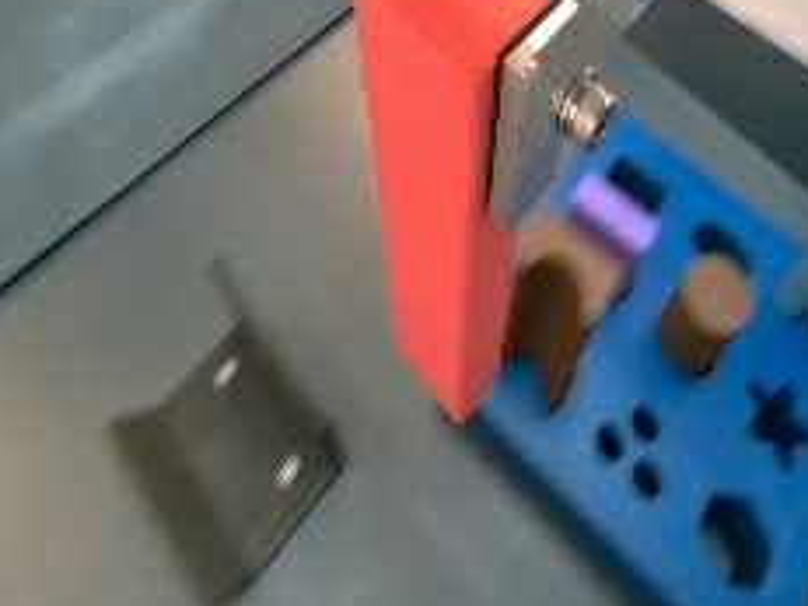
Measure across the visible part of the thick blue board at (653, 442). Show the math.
Physical size ≈ 18.7 cm
Endpoints: (571, 522), (783, 318)
Apparent size = √((783 − 571)² + (522 − 318)²) = 294 px
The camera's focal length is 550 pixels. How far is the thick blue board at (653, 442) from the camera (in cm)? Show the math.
Distance = focal length × physical size ÷ apparent size = 550 × 18.7 ÷ 294 = 35.0 cm
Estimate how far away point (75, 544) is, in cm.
36.5
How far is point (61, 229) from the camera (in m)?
0.46
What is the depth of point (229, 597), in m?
0.35
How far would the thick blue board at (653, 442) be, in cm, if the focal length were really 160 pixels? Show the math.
Distance = focal length × physical size ÷ apparent size = 160 × 18.7 ÷ 294 = 10.2 cm
